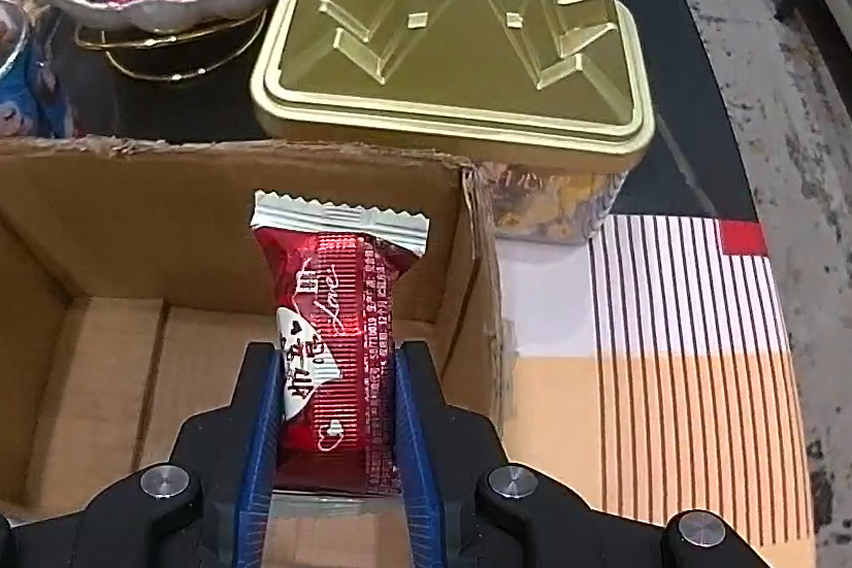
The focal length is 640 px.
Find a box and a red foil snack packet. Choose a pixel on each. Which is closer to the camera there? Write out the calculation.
Box: at (83, 296), depth ≈ 36.2 cm
Red foil snack packet: at (335, 259), depth ≈ 11.9 cm
Depths: 11.9 < 36.2
Closer: red foil snack packet
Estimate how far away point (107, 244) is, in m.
0.302
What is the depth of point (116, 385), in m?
0.332
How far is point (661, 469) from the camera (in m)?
0.293
